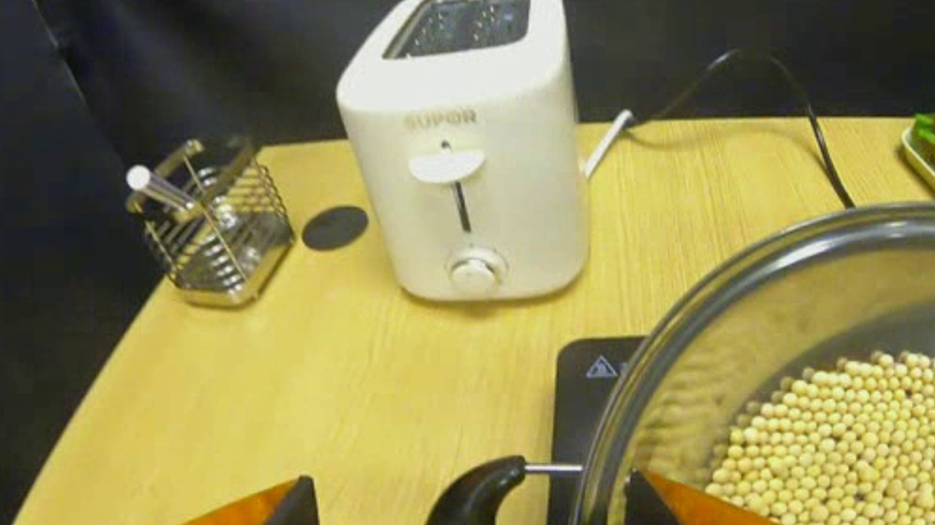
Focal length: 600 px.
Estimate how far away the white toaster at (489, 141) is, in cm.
29.5
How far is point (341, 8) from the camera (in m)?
0.516
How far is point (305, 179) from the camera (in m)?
0.489
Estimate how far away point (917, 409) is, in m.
0.184
